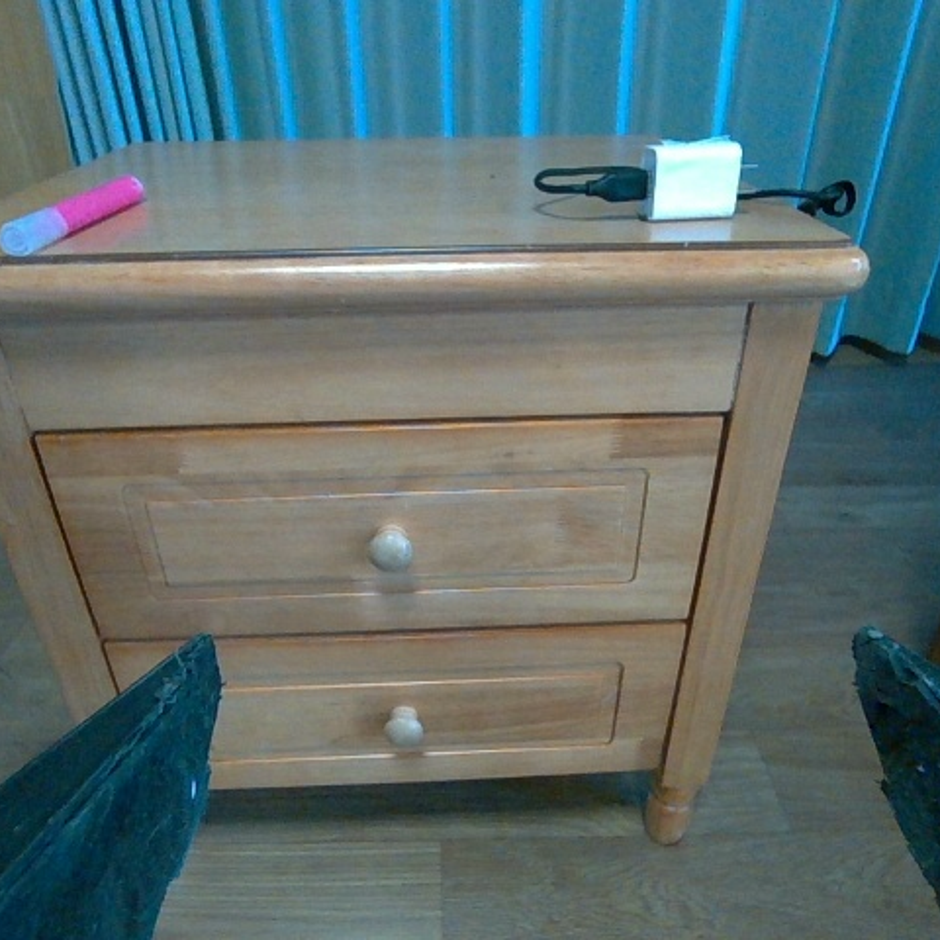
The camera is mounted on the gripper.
> If the gripper wants to steer clear of the white charger at 694,175, which way should it move laterally?
Left
> Is the top drawer at 363,525 more than 80 cm from the gripper's fingertips in a straight line?
No
